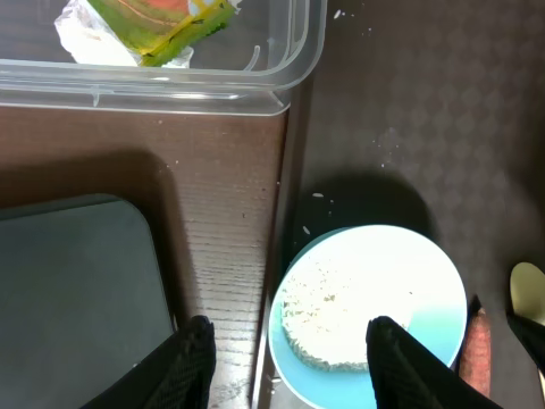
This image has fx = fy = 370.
Between the shiny wrapper at (156, 21) and the spot at (236, 43), the object deeper in the scene is the spot at (236, 43).
Of the spot at (172, 355) and the spot at (212, 123), the shallower in depth is the spot at (172, 355).
From the viewpoint of this photo, the spot at (460, 115) is 24.3 centimeters away.
